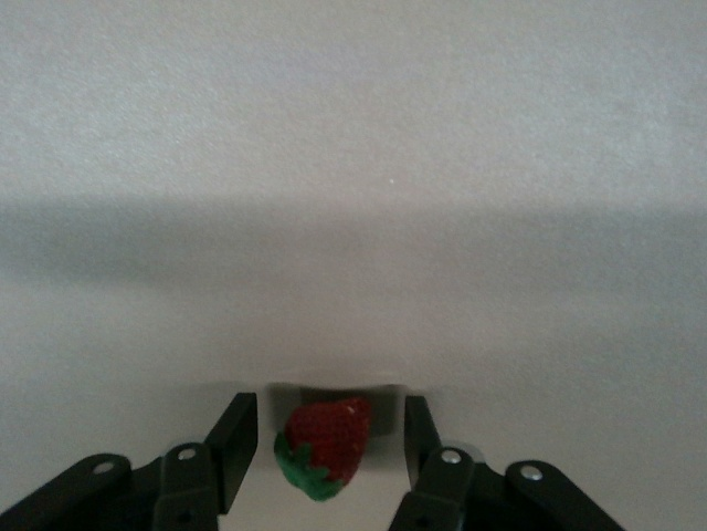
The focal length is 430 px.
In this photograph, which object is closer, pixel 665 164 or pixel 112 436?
pixel 665 164

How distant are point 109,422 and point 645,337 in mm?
203

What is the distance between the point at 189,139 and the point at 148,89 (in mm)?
20

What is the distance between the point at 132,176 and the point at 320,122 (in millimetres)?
67

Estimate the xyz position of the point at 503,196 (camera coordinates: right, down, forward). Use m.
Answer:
(0.050, -0.025, 0.145)

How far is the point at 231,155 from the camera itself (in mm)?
143

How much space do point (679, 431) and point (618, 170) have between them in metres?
0.102

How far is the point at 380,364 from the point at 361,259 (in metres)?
0.040

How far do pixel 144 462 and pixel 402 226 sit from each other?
13.5cm

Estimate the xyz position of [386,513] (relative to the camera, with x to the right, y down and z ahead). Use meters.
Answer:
(0.012, 0.096, 0.169)

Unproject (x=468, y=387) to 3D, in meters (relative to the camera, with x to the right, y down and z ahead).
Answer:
(0.042, 0.044, 0.159)

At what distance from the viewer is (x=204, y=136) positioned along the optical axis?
142 millimetres

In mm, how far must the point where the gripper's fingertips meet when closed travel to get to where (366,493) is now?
30

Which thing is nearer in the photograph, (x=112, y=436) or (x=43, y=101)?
(x=43, y=101)

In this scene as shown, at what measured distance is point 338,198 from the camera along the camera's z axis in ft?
0.478

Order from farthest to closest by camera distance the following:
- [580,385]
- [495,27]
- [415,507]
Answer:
[580,385], [495,27], [415,507]

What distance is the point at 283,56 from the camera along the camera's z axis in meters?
0.137

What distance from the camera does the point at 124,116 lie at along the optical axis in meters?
0.141

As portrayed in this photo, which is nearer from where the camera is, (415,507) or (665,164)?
(415,507)

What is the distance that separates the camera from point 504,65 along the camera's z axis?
5.37 inches

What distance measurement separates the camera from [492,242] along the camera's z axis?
148 millimetres

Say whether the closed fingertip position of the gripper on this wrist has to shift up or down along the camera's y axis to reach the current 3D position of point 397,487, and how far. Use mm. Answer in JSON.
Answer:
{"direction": "down", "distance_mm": 23}

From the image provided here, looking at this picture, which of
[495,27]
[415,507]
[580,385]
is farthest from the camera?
[580,385]

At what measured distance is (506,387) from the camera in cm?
15.8

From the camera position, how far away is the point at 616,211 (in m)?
0.145

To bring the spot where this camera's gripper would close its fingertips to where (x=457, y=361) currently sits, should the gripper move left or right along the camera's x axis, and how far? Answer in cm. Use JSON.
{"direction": "right", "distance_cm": 4.7}

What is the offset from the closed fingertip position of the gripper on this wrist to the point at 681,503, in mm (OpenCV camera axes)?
(137, 29, 2)
